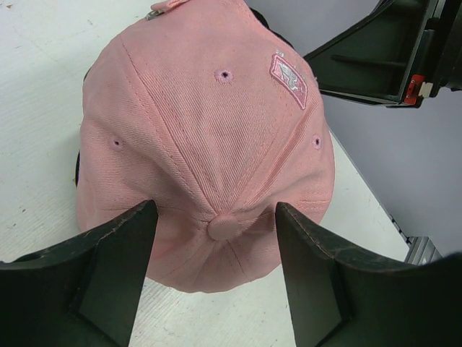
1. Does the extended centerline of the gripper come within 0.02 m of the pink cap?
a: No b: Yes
a
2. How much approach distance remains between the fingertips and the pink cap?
0.016 m.
